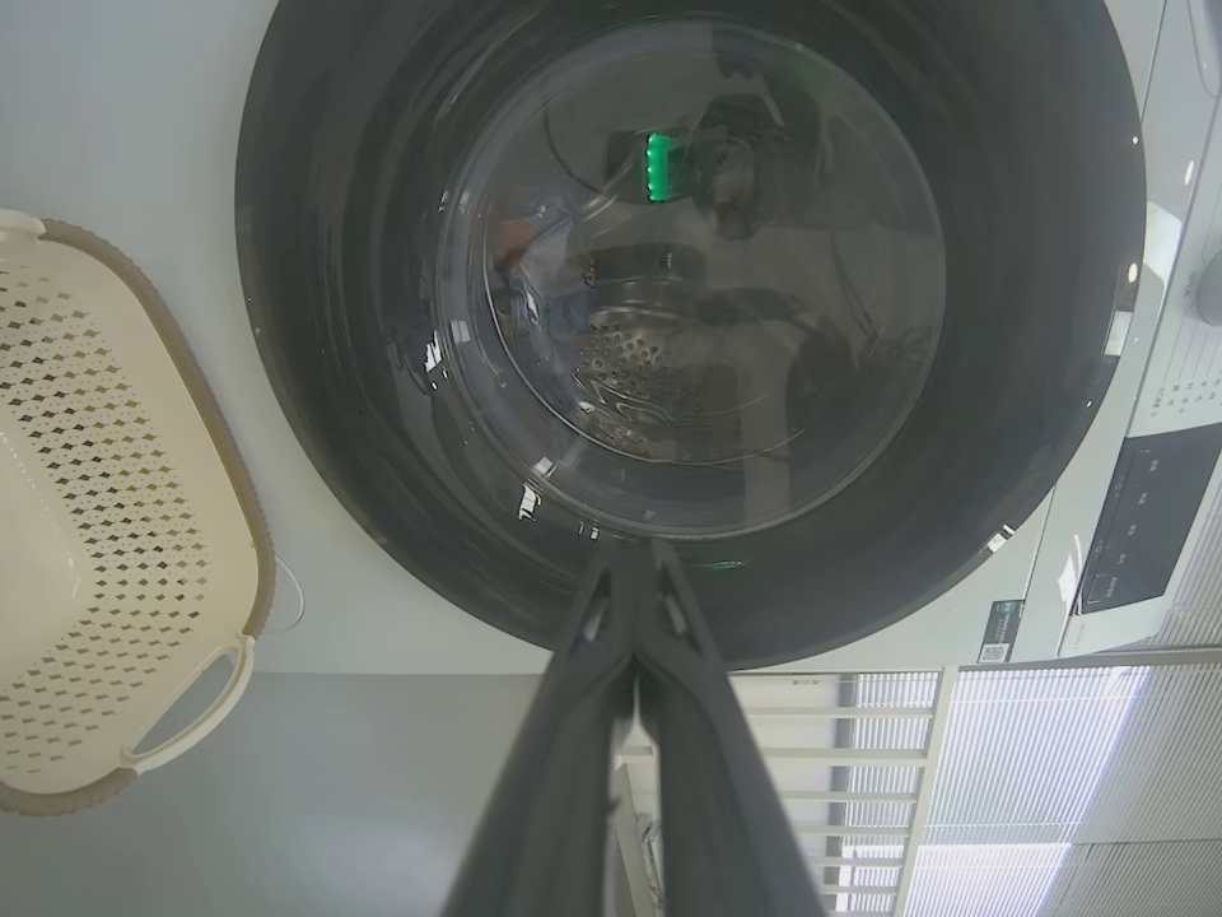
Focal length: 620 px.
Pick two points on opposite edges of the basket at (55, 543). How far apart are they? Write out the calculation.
Actual span ≈ 31.0 cm
Endpoints: (55, 223), (55, 813)
Span in pixels = 813 - 223 = 590 px
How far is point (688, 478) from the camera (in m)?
0.42
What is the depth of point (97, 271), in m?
0.35
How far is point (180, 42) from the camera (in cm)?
31.6
